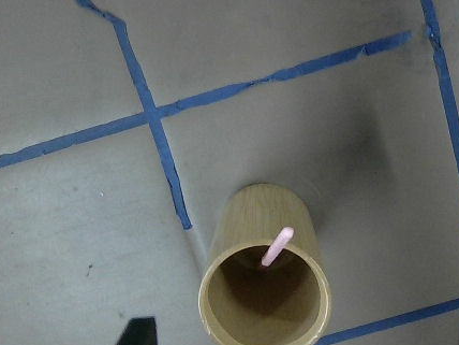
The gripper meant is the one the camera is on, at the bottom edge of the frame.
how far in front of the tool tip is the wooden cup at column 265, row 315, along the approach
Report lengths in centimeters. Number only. 18.7
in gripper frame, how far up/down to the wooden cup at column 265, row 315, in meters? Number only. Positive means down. 0.079
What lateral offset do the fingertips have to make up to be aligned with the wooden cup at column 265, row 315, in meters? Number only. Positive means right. -0.016
